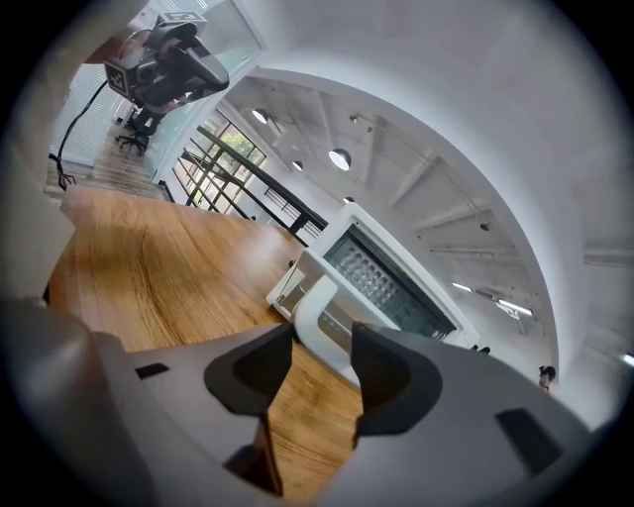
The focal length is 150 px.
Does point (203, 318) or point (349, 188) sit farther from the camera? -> Point (349, 188).
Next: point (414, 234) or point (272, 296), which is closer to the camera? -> Point (272, 296).
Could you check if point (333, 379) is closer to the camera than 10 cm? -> No.
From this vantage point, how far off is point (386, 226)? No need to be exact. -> Roughly 537 cm.
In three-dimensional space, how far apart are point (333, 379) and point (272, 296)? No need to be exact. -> Roughly 21 cm.
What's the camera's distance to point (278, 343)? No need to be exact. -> Roughly 9 cm.
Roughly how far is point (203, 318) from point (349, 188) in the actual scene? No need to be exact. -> Roughly 623 cm.
